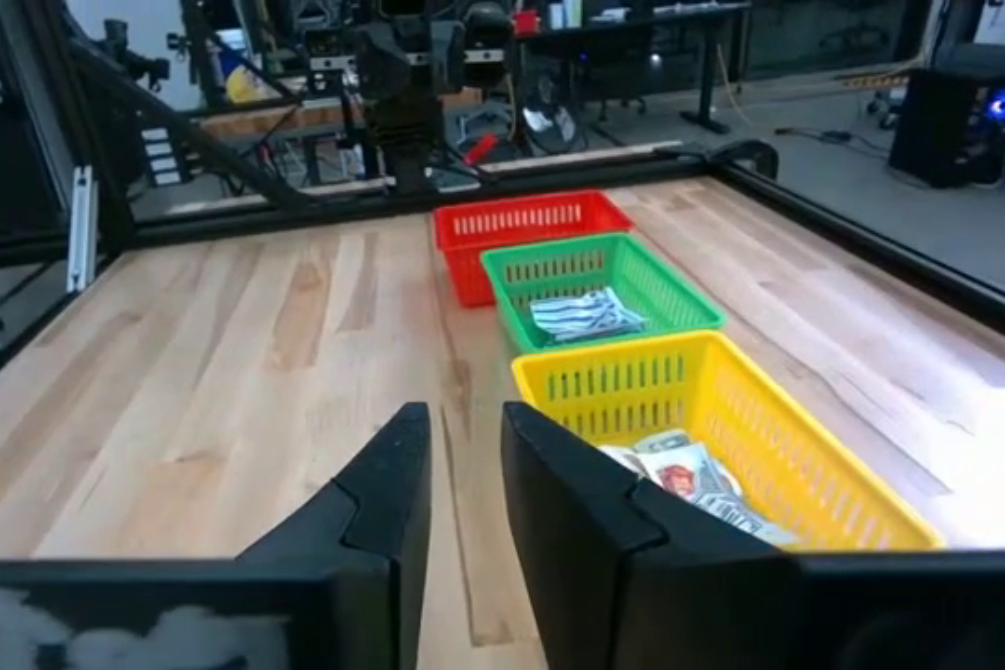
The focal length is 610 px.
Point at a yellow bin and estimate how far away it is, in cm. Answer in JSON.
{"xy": [641, 388], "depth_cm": 32.7}
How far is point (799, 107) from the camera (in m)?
3.961
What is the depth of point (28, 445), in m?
0.403
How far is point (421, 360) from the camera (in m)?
0.438
